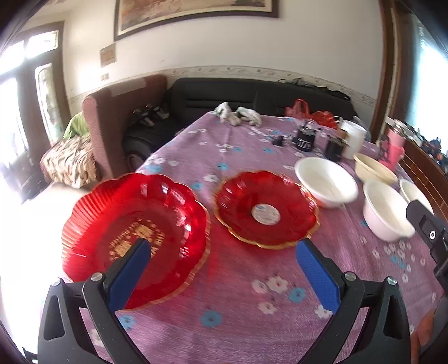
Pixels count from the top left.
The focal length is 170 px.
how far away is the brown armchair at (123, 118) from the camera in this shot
109.1 centimetres.
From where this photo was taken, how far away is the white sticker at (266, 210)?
27.5 centimetres.
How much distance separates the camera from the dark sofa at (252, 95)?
133.9 centimetres.
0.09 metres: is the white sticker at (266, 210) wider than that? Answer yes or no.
No.
